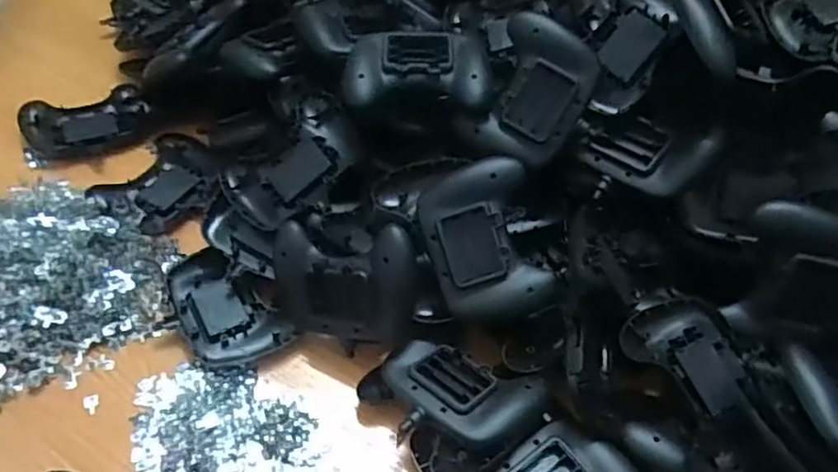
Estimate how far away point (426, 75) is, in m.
0.543
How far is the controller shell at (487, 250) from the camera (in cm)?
52.0
